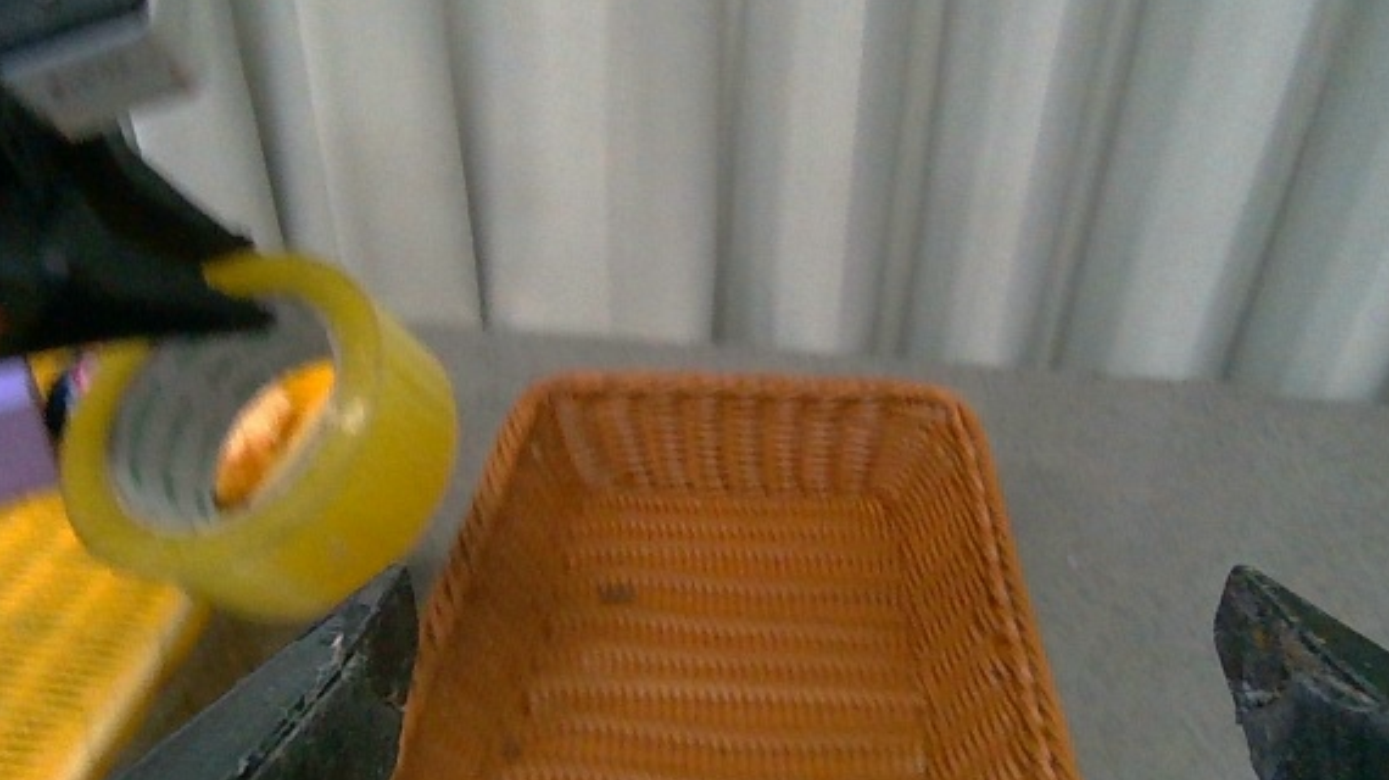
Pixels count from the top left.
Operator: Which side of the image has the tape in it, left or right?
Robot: left
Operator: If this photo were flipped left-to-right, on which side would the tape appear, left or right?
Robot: right
